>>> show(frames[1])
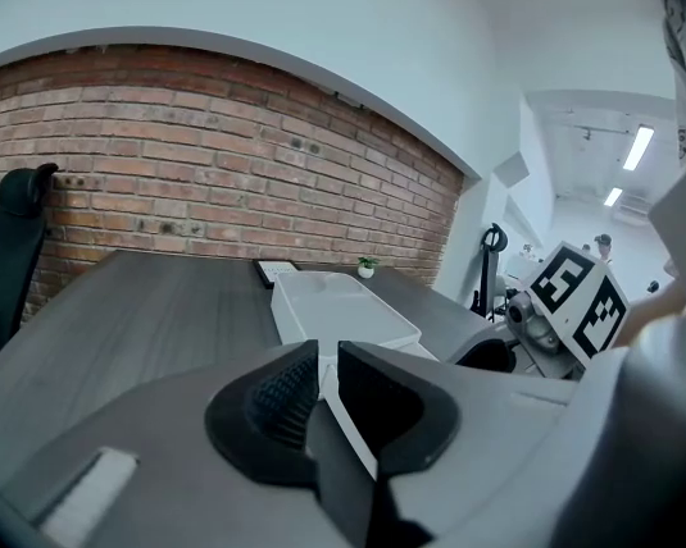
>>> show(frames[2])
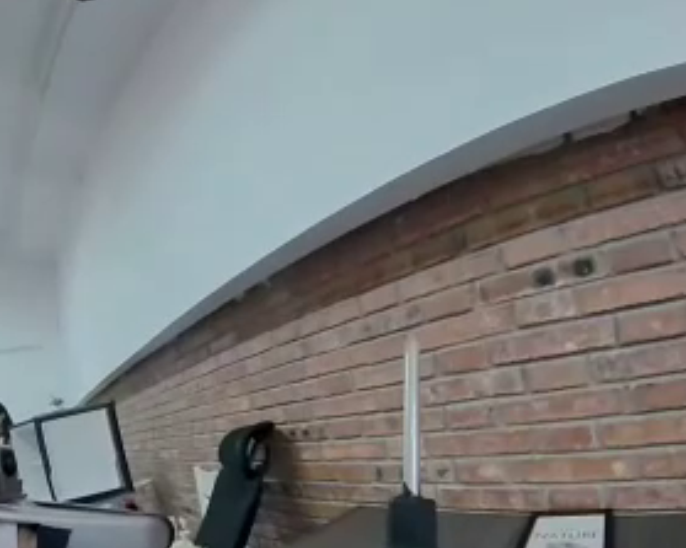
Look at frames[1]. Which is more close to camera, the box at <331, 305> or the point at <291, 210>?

The box at <331, 305>

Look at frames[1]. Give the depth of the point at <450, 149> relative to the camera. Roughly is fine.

759 mm

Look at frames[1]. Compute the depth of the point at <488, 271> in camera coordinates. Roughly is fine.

1033 mm

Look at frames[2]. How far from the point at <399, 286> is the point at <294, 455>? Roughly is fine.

592 mm

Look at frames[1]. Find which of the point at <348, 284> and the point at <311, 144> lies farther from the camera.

The point at <311, 144>

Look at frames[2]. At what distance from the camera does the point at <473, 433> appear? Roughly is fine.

632 mm

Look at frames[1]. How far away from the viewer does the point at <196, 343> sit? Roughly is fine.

255 mm

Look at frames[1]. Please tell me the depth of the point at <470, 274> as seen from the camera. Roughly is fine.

1197 mm

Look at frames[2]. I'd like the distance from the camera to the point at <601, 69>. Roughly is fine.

449 mm

